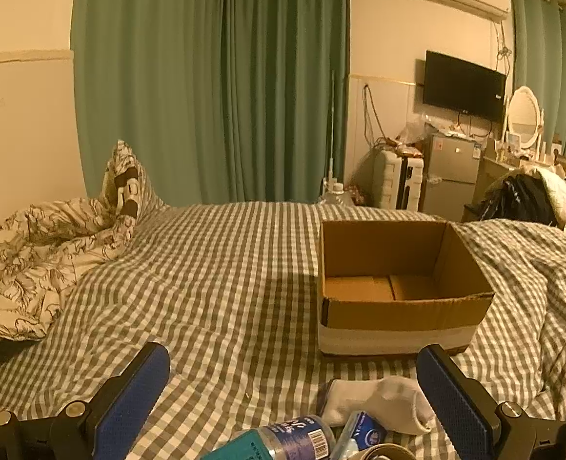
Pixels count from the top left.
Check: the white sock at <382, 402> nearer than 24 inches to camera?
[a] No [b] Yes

[b] Yes

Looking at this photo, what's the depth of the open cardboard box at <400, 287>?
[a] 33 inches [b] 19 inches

[b] 19 inches

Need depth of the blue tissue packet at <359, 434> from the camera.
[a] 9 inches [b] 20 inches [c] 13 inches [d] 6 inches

[a] 9 inches

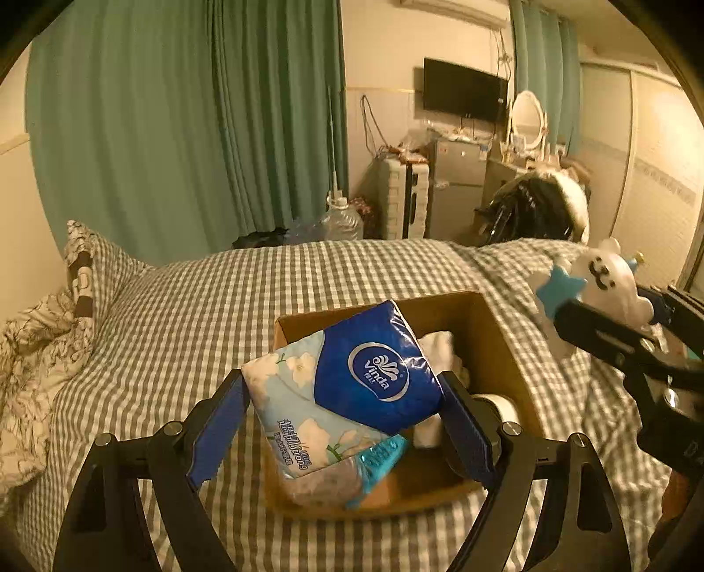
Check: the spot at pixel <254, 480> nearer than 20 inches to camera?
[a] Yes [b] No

[a] Yes

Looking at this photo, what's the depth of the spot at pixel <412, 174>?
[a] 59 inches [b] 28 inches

[a] 59 inches

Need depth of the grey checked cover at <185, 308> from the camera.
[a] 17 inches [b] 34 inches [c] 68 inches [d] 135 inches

[a] 17 inches

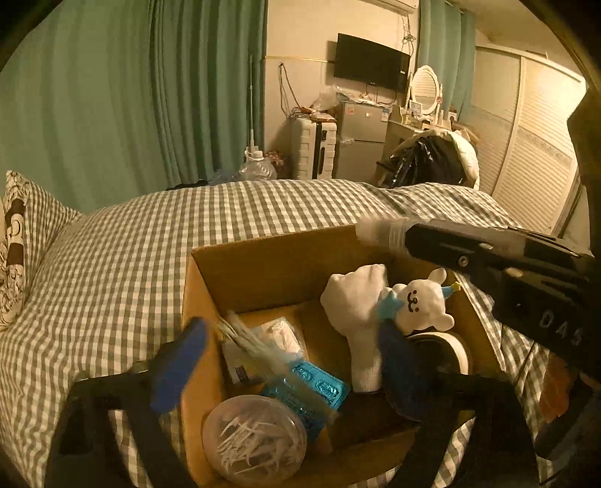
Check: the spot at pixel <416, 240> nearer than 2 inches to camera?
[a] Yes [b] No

[b] No

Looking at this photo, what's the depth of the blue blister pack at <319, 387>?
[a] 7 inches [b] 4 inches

[a] 7 inches

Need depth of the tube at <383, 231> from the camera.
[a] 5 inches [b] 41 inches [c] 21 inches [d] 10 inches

[a] 5 inches

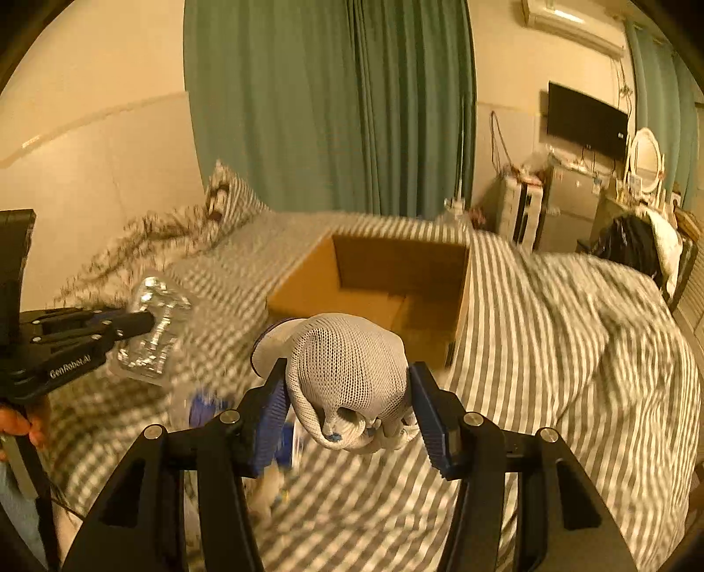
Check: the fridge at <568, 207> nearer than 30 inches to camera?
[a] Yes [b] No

[b] No

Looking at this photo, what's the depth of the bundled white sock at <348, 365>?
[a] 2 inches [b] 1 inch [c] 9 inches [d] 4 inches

[d] 4 inches

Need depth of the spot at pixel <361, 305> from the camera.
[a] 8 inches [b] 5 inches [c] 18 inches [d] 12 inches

[c] 18 inches

